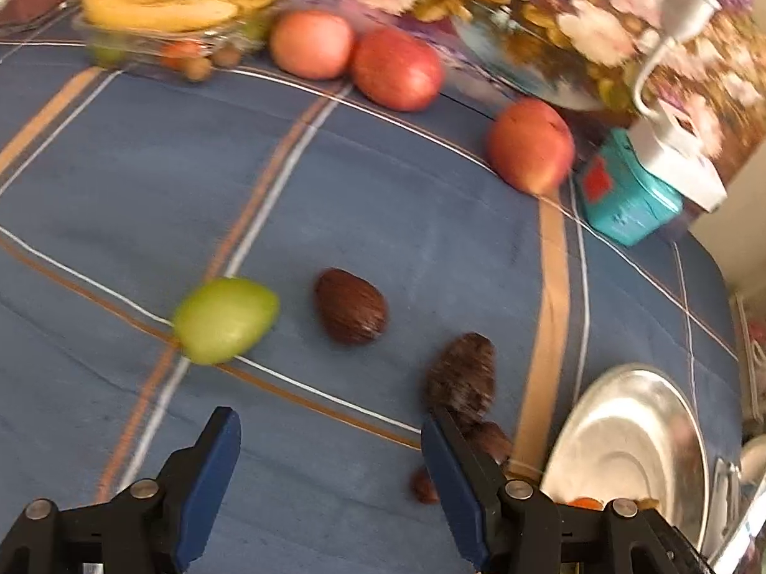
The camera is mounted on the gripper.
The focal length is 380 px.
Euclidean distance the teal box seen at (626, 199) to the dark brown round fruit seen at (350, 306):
26.9 centimeters
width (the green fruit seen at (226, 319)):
5.0 centimeters
